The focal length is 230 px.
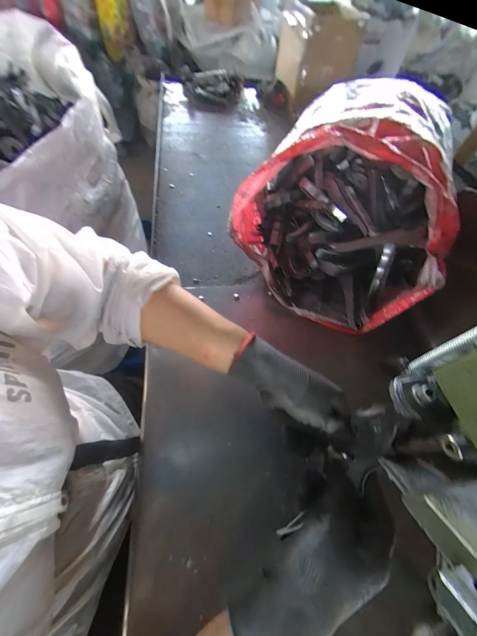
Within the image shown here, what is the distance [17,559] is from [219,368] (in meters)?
0.179

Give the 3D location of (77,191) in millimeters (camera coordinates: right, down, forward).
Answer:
(-382, -300, 554)

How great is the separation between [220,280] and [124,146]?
2.536 m

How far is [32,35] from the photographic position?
771 mm

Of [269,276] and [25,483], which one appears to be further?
[269,276]

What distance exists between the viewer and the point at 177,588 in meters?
0.253

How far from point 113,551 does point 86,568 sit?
3.11 inches

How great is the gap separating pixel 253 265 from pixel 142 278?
301mm

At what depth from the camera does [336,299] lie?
448 mm

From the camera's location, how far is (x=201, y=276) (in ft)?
1.566

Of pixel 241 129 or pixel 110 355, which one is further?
pixel 110 355

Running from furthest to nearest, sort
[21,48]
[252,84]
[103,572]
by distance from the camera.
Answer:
[252,84], [21,48], [103,572]

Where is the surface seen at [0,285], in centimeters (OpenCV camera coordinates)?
(-14.7, -2.0, 14.4)

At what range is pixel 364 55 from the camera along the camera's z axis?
2.483 ft

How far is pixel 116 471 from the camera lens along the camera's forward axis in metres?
0.295

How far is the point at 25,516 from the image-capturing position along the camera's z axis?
0.465ft

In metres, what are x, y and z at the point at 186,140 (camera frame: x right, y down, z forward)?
(-0.180, -0.618, 0.811)

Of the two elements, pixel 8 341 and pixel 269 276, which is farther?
pixel 269 276

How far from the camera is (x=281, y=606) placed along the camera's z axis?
0.165 m

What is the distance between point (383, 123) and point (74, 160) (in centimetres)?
61.1

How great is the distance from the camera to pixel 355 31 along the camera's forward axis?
2.286ft

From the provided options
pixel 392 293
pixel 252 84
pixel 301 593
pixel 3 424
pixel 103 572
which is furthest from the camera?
pixel 252 84

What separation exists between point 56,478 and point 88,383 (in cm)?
23.3
